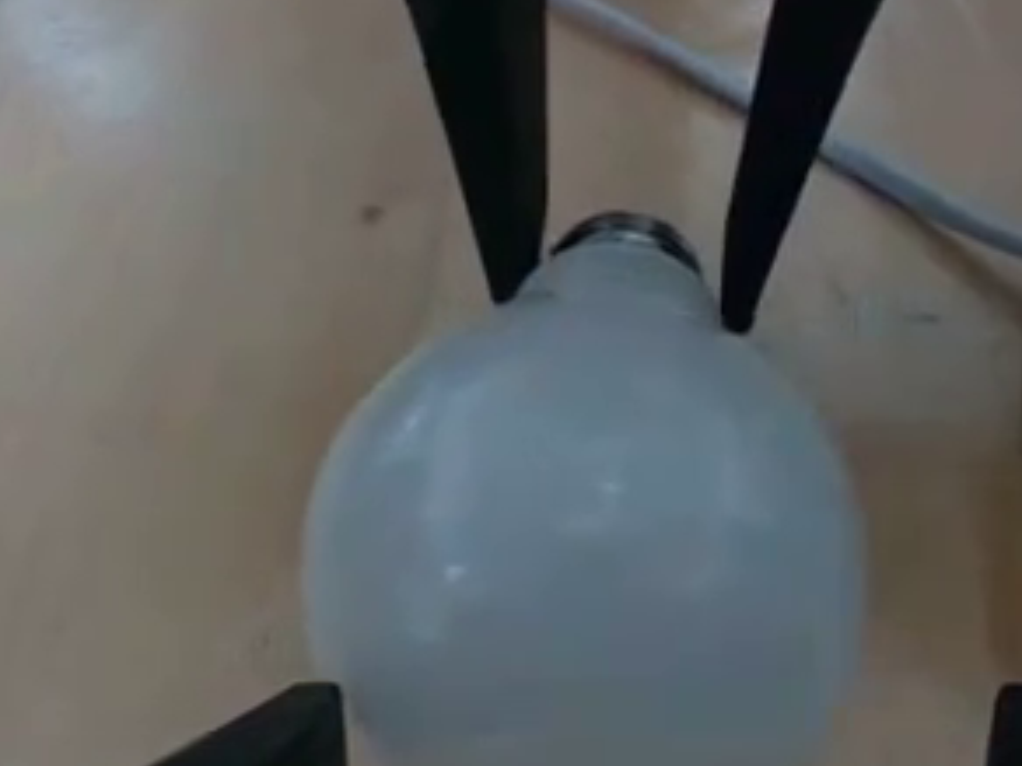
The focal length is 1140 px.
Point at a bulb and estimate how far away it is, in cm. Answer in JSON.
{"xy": [589, 547], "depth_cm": 9.8}
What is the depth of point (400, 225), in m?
0.210
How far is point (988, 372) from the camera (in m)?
0.176
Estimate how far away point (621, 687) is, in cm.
9.8
